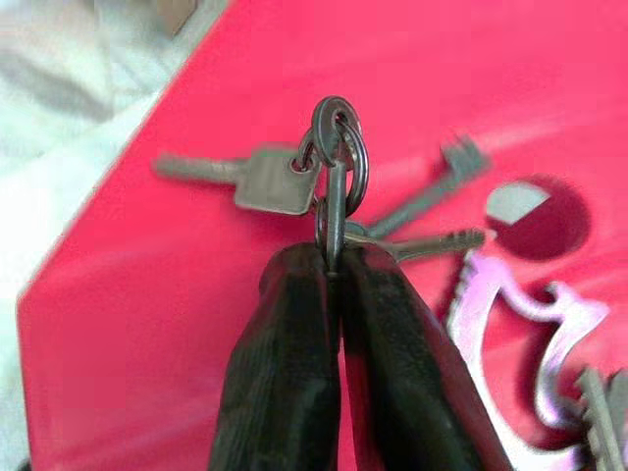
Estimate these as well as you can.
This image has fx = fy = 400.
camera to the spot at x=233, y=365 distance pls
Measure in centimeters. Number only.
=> 6.2
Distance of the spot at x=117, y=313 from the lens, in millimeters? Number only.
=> 113
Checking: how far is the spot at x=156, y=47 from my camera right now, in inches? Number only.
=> 26.1
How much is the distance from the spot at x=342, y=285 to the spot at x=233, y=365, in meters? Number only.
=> 0.033
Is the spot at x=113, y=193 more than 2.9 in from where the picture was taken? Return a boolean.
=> True
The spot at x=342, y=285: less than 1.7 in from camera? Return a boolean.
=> False
